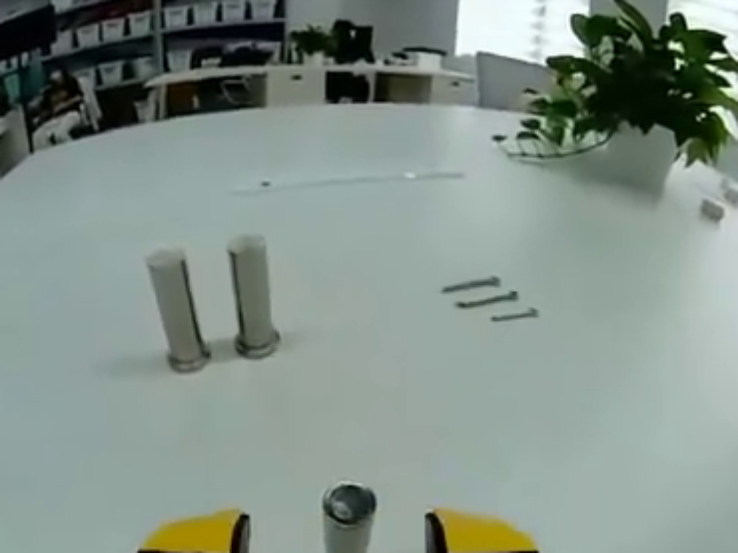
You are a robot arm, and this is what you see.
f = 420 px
The surface at (342, 44) lies at roughly 123 inches from the camera.
Looking through the camera, the surface at (188, 286) is about 8 inches away.
Of the two, the surface at (152, 116) and the surface at (455, 318), the farther is the surface at (152, 116).
In this photo, of the surface at (457, 30) and the surface at (338, 196), the more distant one is the surface at (457, 30).
In this image, the depth of the surface at (232, 172) is roughly 20 inches.
